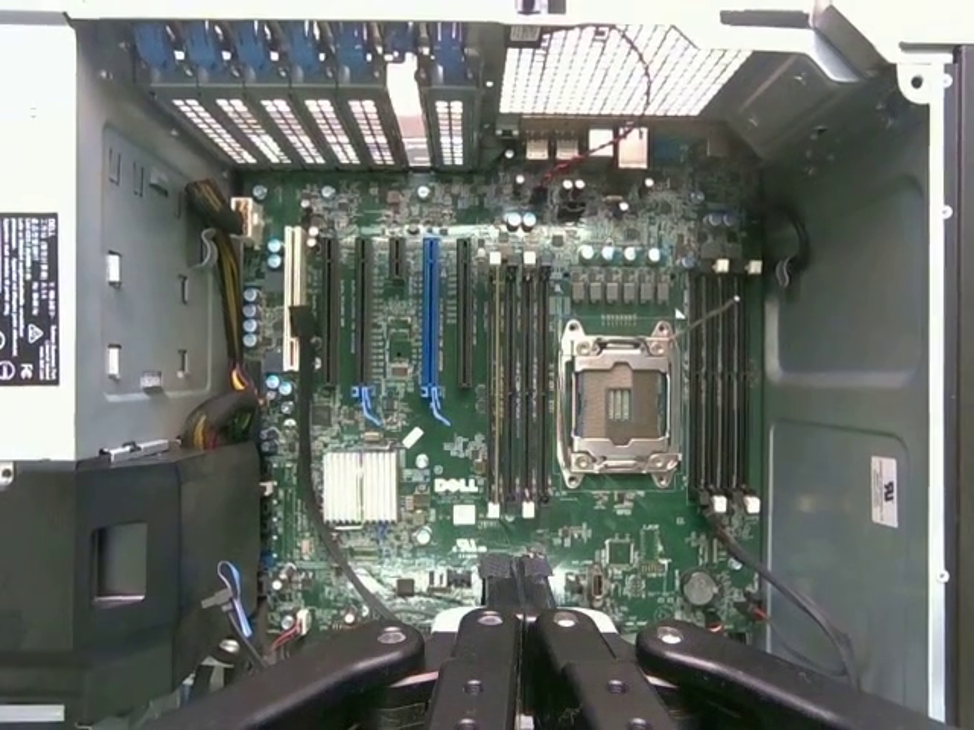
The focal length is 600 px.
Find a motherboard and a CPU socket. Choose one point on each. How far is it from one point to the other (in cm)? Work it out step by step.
Motherboard: pixel (536, 342), depth: about 36.7 cm
CPU socket: pixel (620, 394), depth: about 36.8 cm
Offset across the image: about 6.0 cm
Depth offset = 36.8 - 36.7 = 0.1 cm
Distance = sqrt(offset across the image^2 + depth offset^2) = sqrt(6.0^2 + 0.1^2) = 6.0 cm
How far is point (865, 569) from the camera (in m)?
0.279
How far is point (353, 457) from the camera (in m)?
0.358
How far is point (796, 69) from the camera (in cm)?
25.3
